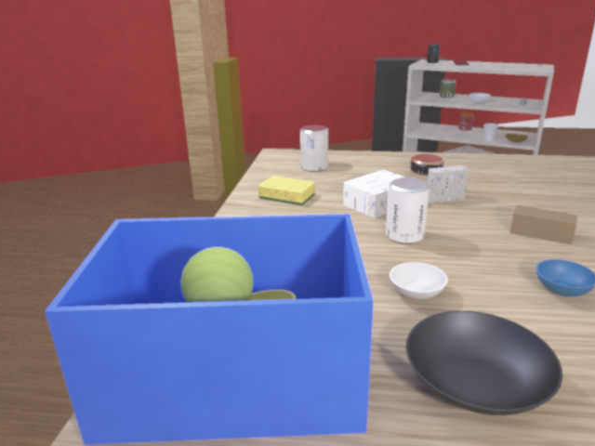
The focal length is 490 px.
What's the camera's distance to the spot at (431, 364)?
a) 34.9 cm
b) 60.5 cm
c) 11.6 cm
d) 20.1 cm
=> b
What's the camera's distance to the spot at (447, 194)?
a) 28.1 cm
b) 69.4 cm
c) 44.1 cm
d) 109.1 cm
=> d
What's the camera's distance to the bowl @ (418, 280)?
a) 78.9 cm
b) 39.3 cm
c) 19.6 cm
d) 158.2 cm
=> a
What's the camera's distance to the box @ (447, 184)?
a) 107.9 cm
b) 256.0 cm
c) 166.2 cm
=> a
